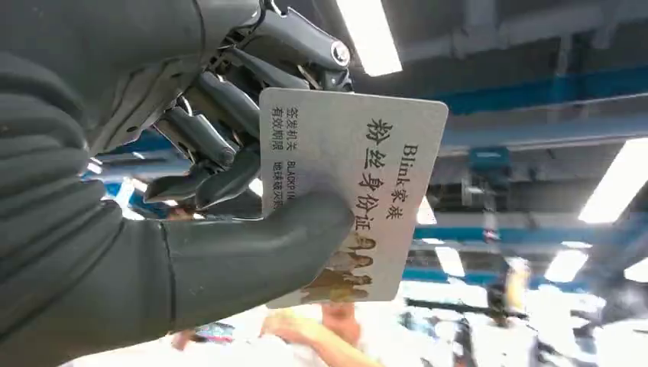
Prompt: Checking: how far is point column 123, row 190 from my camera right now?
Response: 2.81 m

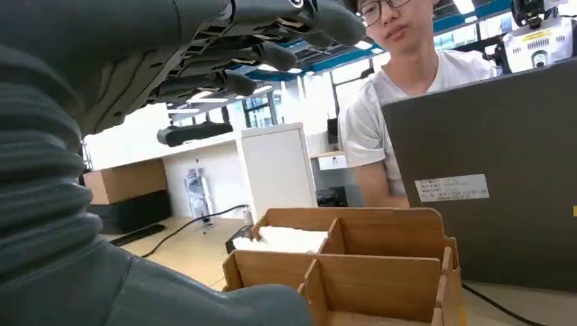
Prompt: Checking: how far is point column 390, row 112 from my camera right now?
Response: 0.28 m

